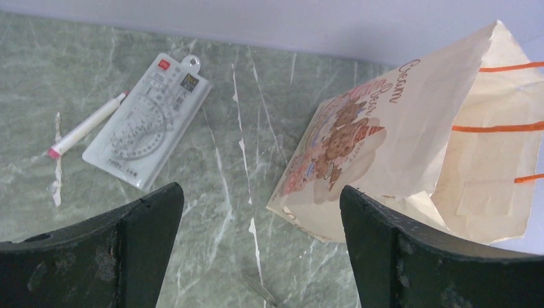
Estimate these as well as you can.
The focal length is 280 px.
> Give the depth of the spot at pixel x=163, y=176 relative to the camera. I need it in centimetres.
35.1cm.
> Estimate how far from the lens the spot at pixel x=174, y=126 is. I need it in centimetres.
36.7cm.
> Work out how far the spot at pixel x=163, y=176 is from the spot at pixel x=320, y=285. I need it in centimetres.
28.5cm.
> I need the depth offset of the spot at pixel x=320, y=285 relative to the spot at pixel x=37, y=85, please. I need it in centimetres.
11.9cm.
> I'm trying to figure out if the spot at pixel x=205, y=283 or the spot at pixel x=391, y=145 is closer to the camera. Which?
The spot at pixel x=391, y=145.
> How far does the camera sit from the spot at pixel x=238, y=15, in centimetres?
38.5cm.
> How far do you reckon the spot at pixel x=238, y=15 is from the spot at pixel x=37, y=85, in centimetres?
25.9cm.
